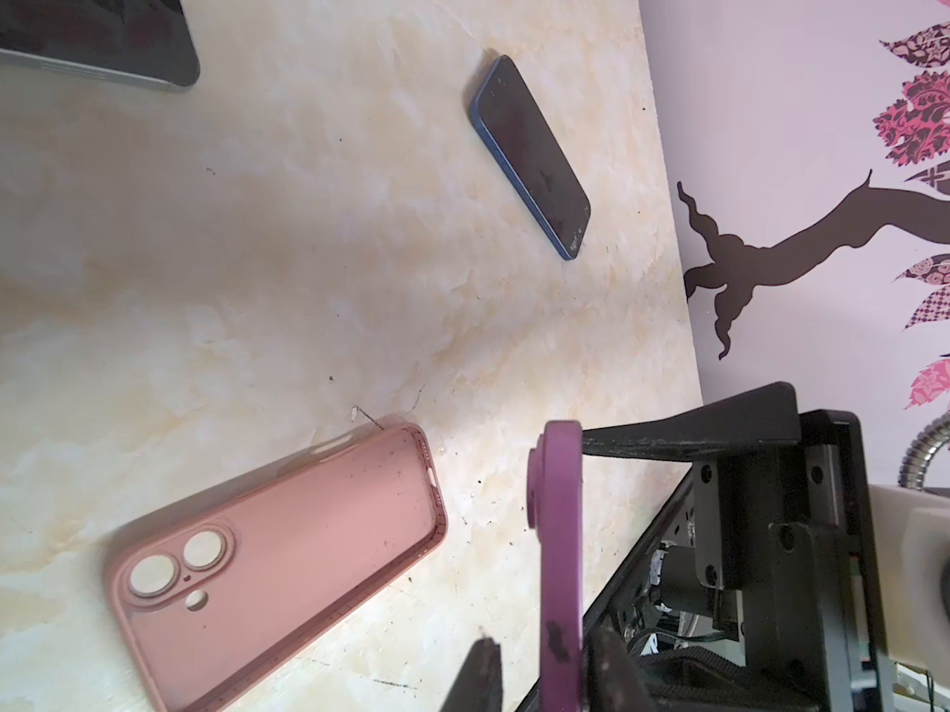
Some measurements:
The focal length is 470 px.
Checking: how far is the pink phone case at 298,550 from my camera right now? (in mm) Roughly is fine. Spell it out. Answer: two hundred twenty-eight millimetres
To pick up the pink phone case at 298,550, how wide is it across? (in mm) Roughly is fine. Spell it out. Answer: seventy-four millimetres
